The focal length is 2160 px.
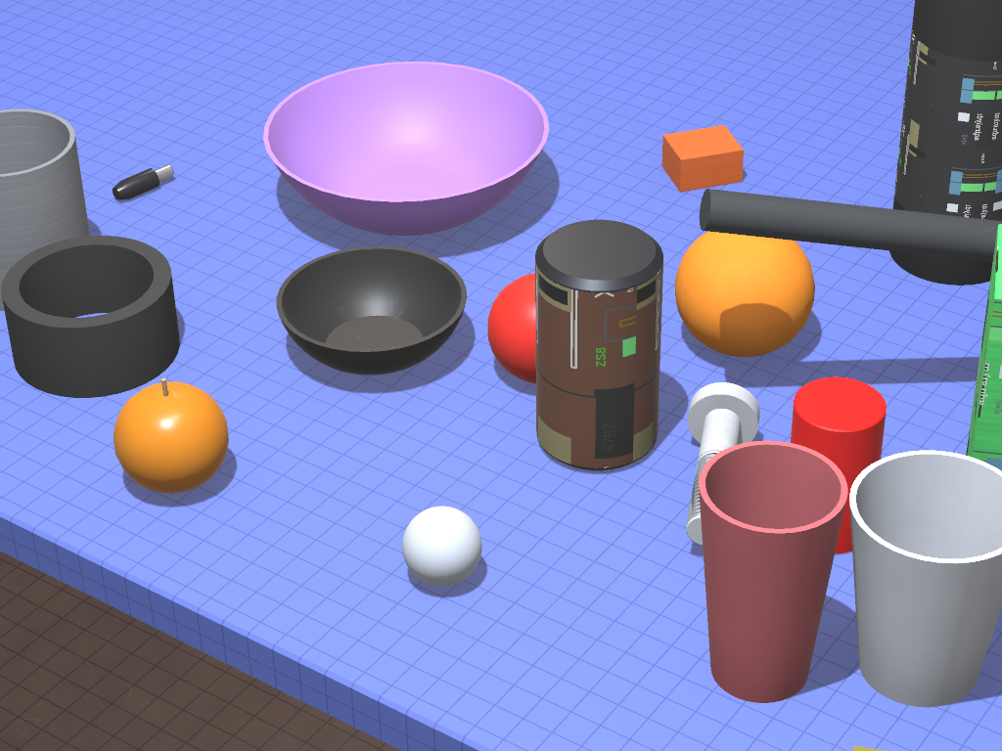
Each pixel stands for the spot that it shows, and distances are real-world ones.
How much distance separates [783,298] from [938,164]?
5.50 inches

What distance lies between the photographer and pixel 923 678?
994 millimetres

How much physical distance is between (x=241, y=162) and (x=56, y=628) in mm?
701

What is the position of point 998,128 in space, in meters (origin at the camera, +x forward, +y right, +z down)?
(1.235, 0.285, -0.141)

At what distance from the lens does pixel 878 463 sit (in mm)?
999

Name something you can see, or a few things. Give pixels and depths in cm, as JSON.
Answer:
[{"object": "bowl", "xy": [406, 144], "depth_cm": 142.5}, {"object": "ball", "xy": [441, 546], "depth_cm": 105.7}]

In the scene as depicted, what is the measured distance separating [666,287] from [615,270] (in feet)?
0.70

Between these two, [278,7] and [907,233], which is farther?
[278,7]

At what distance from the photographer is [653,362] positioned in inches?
44.46

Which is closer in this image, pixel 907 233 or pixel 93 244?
pixel 907 233

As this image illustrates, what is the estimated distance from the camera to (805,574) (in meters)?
0.96

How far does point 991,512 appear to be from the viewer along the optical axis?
1000mm

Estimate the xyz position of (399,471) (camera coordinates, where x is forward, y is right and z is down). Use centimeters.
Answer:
(115.8, -5.4, 5.2)

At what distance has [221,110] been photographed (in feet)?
4.88

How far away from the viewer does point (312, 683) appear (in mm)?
1044

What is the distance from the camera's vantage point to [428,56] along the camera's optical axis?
5.082ft

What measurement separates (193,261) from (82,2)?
0.39m

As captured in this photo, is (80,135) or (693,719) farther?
(80,135)
